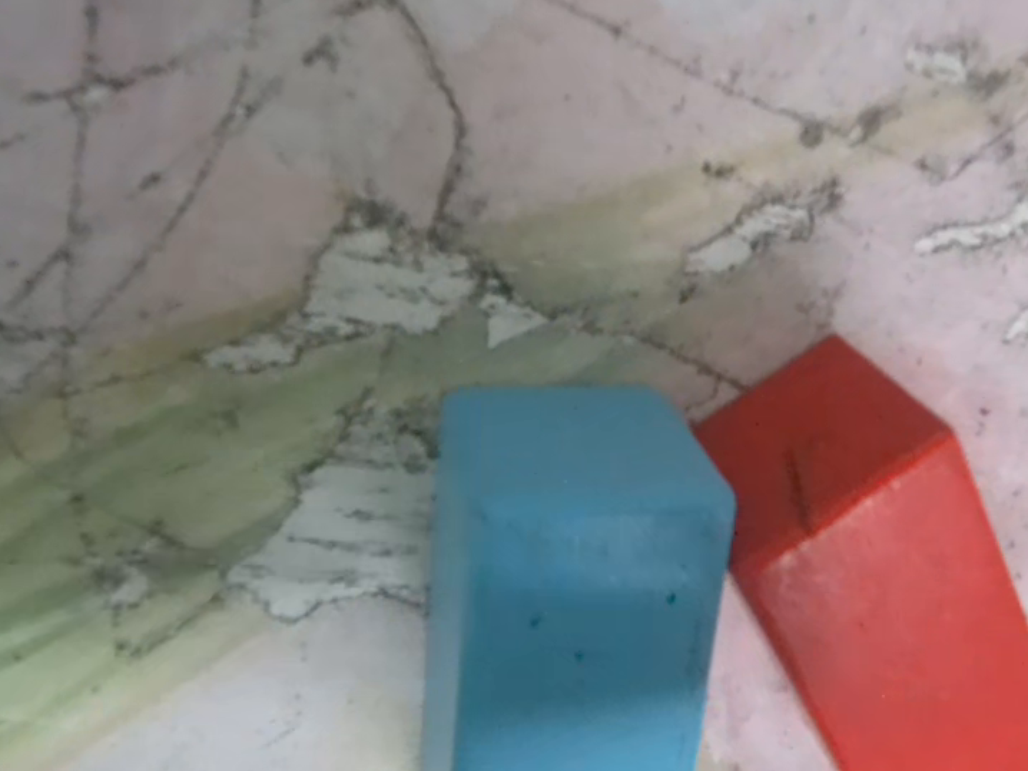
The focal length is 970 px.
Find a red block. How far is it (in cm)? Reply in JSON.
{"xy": [871, 571], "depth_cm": 10.9}
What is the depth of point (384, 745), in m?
0.132
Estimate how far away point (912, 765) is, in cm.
12.1
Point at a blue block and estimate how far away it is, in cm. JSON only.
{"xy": [584, 505], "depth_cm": 9.7}
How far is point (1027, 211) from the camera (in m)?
0.137
